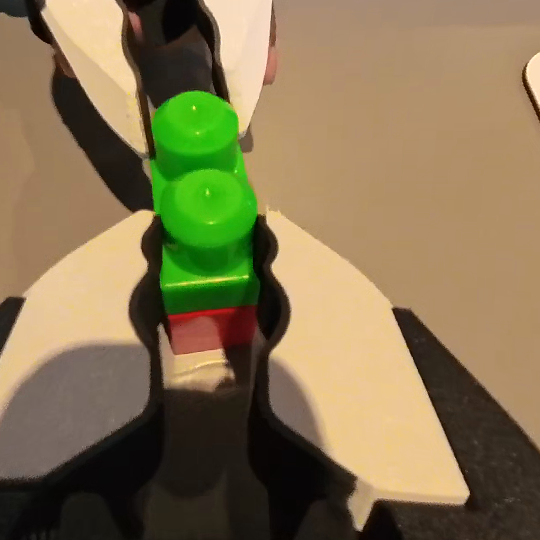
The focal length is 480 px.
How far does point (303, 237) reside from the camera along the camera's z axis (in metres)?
0.119

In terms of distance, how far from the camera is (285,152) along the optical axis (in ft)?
0.781

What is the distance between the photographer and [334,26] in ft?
0.948

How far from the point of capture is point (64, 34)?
0.141m

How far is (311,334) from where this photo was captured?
0.091 m
